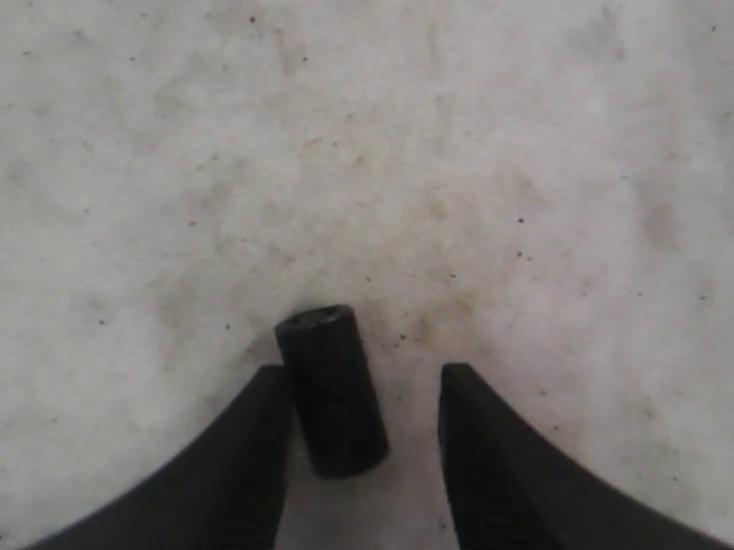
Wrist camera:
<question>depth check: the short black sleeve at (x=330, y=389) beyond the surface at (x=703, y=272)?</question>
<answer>no</answer>
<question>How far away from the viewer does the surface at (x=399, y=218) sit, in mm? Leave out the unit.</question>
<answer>134</answer>
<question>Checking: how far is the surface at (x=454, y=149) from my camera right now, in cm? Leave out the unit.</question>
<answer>13.7</answer>
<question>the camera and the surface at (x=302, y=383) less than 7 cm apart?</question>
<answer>no</answer>
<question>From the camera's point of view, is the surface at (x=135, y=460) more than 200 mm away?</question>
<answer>no</answer>
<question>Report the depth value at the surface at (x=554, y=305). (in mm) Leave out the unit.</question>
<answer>141</answer>
